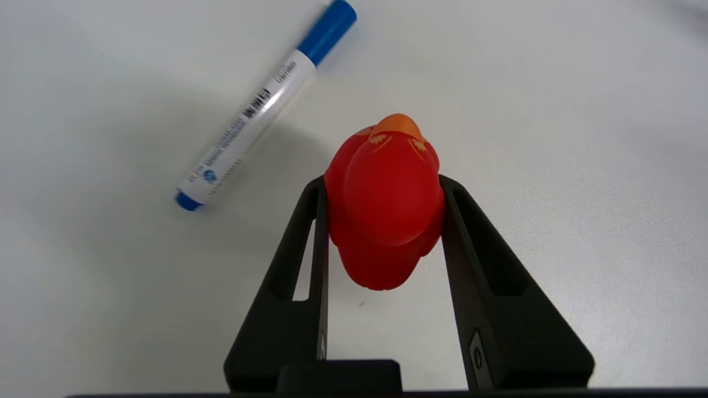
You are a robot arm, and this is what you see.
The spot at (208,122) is 0.0 centimetres above the table.
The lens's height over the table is 20.0 centimetres.
